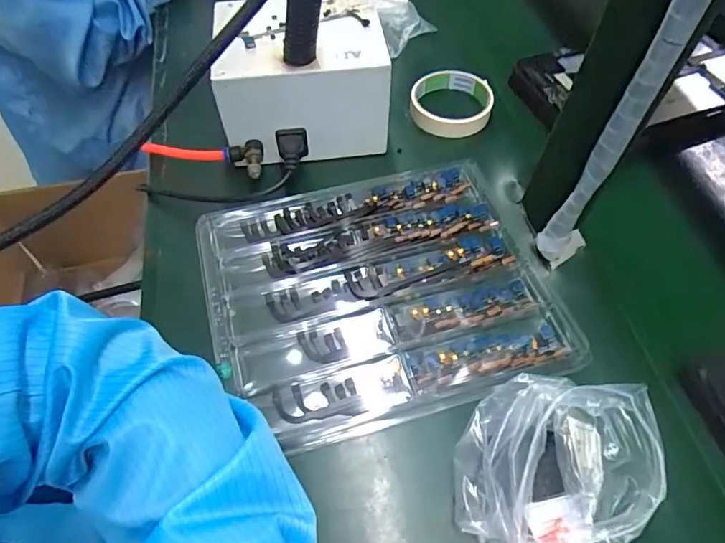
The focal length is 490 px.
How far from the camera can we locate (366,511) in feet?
1.07

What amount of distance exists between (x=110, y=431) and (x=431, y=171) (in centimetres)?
34.9

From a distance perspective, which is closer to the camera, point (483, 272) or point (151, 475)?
point (151, 475)

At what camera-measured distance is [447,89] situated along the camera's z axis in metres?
0.56

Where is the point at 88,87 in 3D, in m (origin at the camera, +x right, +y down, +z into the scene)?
(-0.400, -0.269, 0.701)

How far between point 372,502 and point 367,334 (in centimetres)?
12.0

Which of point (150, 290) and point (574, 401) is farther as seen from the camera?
point (150, 290)

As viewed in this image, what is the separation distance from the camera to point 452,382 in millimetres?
373

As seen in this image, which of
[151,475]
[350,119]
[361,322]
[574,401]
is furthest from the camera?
[350,119]

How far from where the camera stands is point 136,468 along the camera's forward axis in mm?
277

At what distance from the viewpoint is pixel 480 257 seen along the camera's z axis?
0.43 m

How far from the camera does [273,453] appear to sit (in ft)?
0.99

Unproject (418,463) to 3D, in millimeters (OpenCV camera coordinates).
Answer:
(39, 135, 345)

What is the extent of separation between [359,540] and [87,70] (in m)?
0.71

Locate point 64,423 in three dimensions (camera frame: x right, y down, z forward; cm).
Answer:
(-17.0, 8.7, 27.4)

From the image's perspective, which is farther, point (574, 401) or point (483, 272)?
point (483, 272)

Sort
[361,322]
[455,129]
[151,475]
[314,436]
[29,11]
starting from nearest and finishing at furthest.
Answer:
[151,475]
[314,436]
[361,322]
[455,129]
[29,11]

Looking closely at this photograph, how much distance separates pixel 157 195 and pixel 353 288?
0.721 feet

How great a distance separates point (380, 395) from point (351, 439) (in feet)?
0.12

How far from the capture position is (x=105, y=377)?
0.30 meters

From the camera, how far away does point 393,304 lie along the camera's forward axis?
40.5cm

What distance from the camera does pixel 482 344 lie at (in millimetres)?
389

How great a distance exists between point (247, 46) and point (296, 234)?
17.8cm
